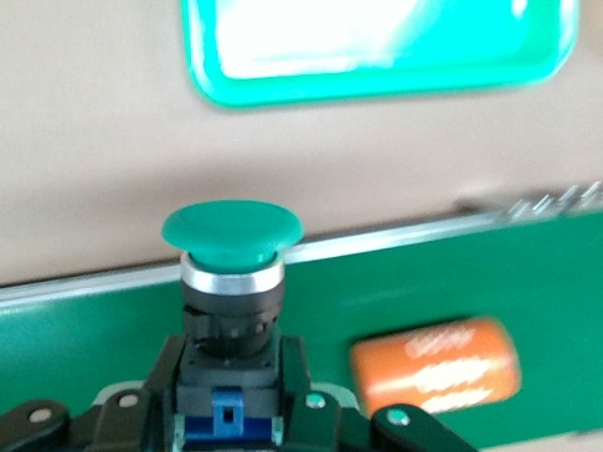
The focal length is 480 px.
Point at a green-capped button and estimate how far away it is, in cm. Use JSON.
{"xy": [231, 237], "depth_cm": 12.6}
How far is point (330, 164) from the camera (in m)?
0.34
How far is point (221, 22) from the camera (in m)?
0.32
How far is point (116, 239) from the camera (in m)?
0.34
